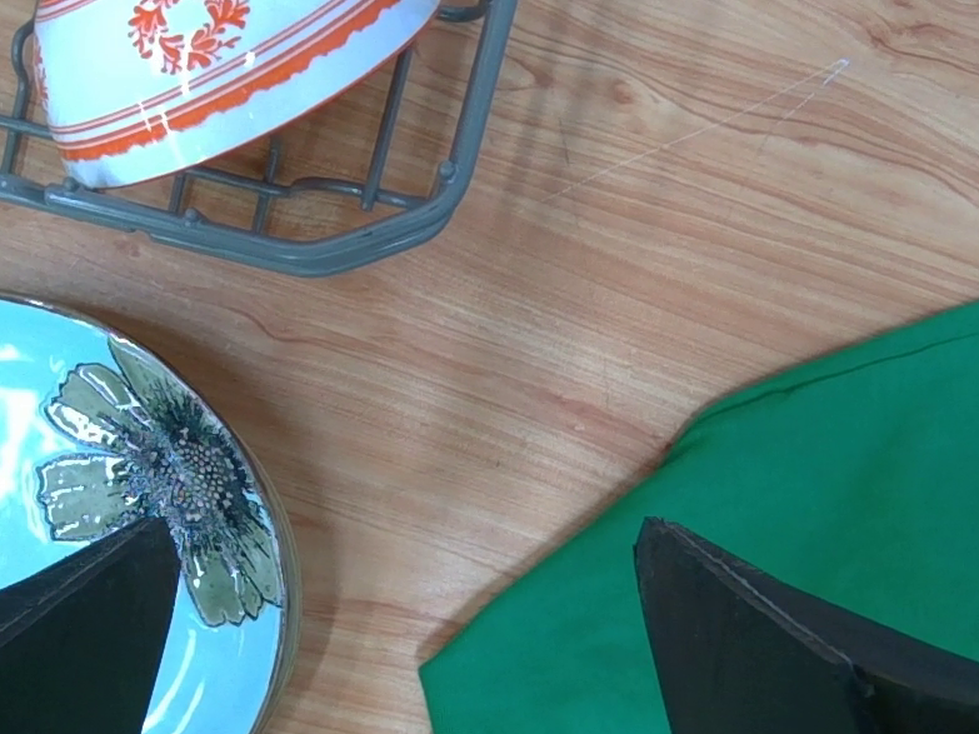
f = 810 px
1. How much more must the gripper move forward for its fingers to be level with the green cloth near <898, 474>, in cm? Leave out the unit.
9.6
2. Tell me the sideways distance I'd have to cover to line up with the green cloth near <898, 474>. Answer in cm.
right 17.9
